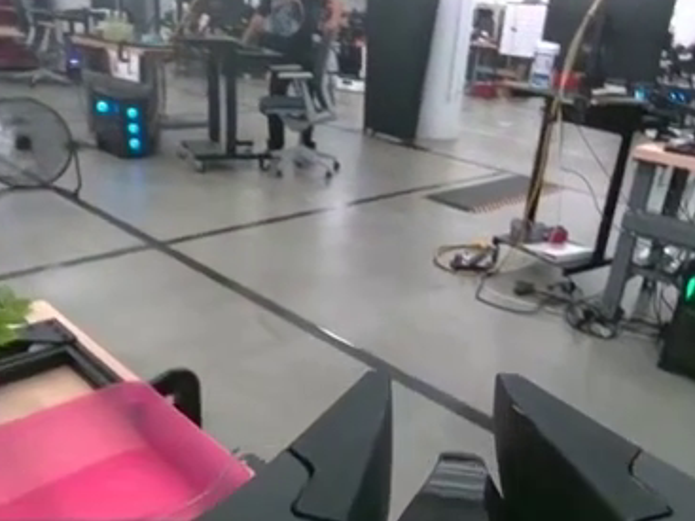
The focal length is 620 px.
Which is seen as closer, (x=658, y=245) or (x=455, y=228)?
(x=658, y=245)

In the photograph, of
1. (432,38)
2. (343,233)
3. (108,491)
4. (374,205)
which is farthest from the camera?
(432,38)

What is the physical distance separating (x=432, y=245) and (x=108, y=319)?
6.710 feet

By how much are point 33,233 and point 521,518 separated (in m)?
4.072

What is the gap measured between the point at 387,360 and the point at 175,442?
81.09 inches

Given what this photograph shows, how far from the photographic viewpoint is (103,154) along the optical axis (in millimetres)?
5273

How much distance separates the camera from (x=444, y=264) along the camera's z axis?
3665mm

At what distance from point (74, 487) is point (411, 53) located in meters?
5.826

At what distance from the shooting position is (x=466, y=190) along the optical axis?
525.9 centimetres

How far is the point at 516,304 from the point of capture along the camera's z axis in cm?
321.2

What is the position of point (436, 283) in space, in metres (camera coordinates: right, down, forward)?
(0.495, 0.129, 3.384)

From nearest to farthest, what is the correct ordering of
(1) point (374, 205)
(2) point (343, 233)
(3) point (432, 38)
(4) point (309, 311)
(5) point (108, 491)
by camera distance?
(5) point (108, 491)
(4) point (309, 311)
(2) point (343, 233)
(1) point (374, 205)
(3) point (432, 38)

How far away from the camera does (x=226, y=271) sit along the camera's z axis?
10.889 ft

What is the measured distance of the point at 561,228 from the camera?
380.2 centimetres

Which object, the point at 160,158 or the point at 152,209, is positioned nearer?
the point at 152,209

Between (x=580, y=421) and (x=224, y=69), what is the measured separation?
202.56 inches

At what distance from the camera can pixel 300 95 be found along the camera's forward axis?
5.120 metres

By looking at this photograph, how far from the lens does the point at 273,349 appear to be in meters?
2.574

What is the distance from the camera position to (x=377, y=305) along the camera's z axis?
3063 millimetres

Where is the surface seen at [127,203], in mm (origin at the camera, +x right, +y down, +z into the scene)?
(-1470, -375, 4242)

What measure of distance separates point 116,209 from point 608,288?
10.034 ft

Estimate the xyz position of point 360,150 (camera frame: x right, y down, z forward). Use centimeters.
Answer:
(14.1, -109.0, 623.9)
